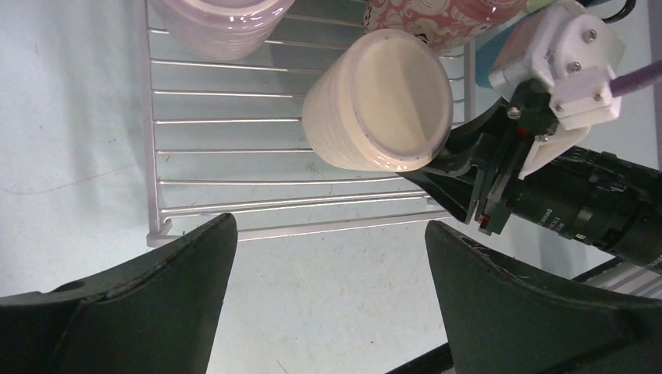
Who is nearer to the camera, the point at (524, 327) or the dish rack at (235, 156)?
The point at (524, 327).
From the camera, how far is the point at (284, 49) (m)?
~0.34 m.
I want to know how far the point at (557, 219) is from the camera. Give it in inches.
~8 in.
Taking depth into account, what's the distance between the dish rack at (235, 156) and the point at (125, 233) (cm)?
~12 cm.
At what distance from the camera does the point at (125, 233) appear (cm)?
~30 cm.
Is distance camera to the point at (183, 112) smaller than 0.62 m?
Yep.
